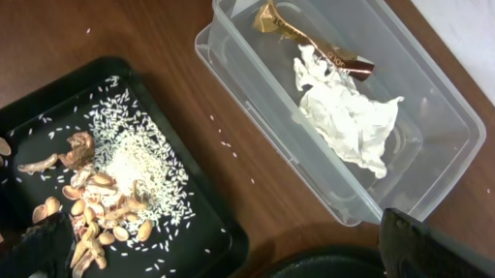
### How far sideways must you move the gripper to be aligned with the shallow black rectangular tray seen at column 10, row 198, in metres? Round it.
left: 0.23 meters

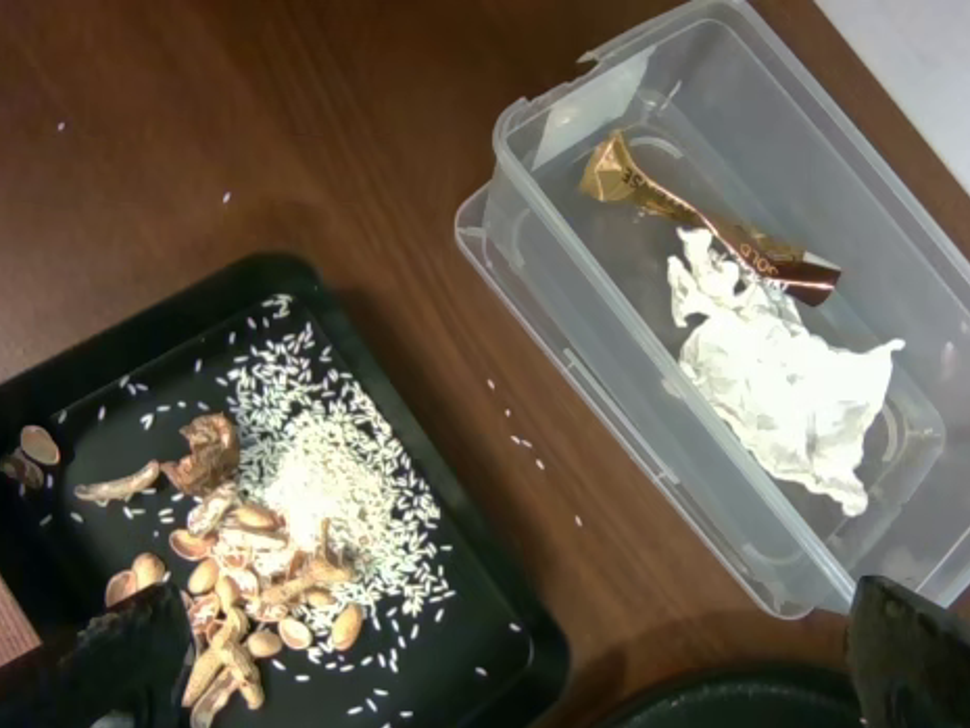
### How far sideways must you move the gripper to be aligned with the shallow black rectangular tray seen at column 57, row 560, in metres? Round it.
left: 0.23 meters

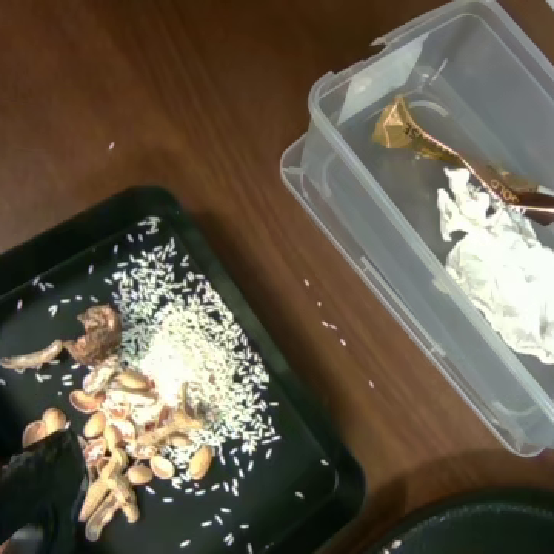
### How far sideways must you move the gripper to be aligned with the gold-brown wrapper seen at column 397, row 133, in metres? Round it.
right: 0.06 meters

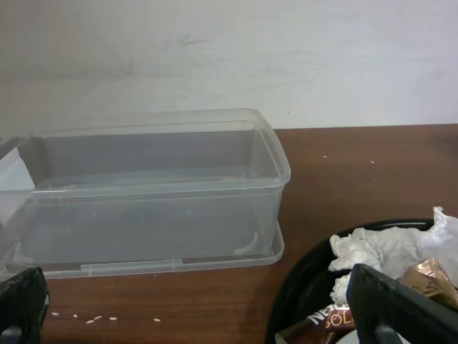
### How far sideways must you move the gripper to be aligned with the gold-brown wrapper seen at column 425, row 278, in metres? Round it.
right: 0.19 meters

